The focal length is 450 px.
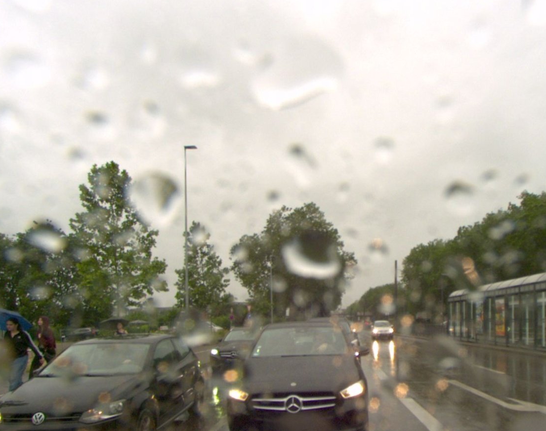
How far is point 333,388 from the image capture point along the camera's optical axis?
487cm

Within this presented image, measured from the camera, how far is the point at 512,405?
23.5ft

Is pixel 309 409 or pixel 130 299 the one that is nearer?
pixel 309 409

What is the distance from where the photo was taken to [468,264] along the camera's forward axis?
6895cm

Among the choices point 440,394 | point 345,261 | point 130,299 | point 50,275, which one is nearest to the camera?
point 440,394

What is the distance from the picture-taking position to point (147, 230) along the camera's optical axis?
22051mm

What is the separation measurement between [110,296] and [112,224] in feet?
11.3

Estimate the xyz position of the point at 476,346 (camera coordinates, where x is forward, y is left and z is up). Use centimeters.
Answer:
(2113, -1041, -648)

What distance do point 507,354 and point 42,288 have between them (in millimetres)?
56235

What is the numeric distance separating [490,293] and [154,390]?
2004 cm

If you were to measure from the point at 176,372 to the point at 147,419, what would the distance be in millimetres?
1605

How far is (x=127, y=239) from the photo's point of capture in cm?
2195

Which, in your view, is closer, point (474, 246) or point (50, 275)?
point (50, 275)

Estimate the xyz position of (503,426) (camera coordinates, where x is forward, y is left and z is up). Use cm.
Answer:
(579, -342, -303)

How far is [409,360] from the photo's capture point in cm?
1586

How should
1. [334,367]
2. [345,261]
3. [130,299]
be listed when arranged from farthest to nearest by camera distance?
[345,261], [130,299], [334,367]

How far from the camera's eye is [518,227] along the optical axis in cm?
5686

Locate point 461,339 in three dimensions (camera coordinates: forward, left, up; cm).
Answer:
(2529, -1150, -728)

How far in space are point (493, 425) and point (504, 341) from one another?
606 inches

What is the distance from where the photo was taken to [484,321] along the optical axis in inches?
853

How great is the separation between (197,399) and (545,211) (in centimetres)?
5349

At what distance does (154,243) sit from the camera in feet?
72.3
